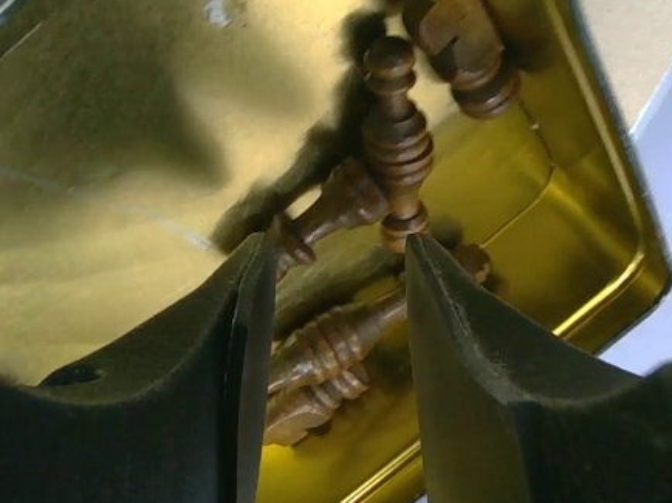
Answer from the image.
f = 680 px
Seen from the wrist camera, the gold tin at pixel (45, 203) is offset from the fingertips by 0.06 m to the left.
